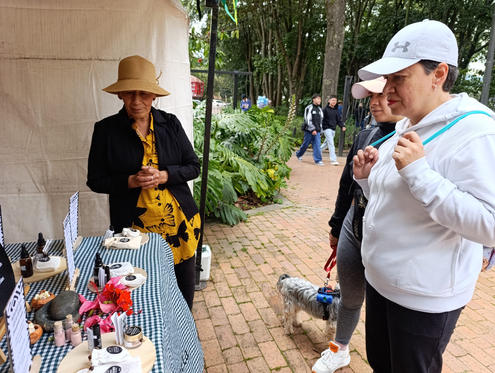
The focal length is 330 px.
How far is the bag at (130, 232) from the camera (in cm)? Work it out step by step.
Edges: (122, 232), (140, 231)
Real size ≈ 7.2 cm
Apparent size = √((140 - 122)² + (232 - 231)²) = 18 px
Distance = focal length × real size / apparent size = 330 × 7.2 / 18 = 132.0 cm
